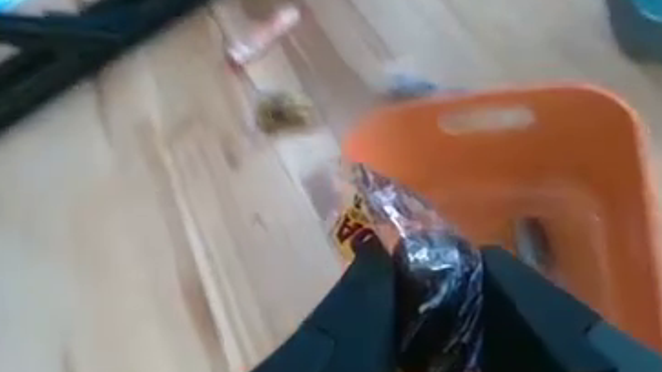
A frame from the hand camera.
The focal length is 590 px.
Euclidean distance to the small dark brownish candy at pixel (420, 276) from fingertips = 1.8cm
